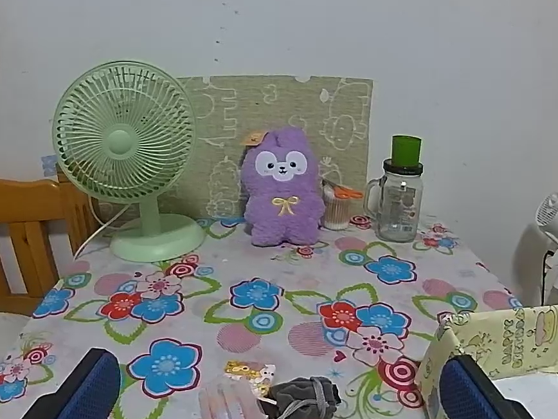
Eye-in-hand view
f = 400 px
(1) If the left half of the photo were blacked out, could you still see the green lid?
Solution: yes
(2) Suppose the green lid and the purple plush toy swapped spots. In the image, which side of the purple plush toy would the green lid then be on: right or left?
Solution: left
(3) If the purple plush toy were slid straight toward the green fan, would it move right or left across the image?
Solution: left
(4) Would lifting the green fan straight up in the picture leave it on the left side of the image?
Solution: yes
